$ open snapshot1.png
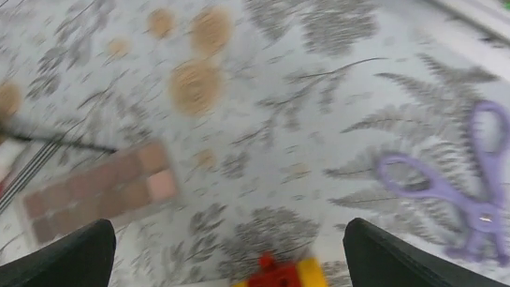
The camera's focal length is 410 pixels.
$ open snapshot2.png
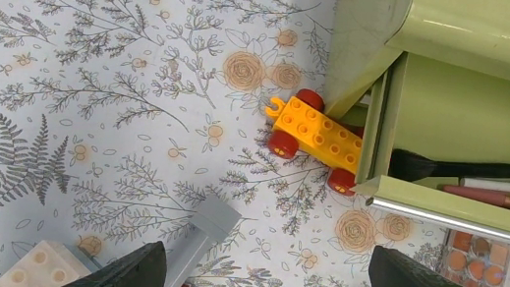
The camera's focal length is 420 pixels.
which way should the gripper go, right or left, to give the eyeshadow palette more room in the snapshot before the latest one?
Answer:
right
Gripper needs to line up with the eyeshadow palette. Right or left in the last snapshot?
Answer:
right
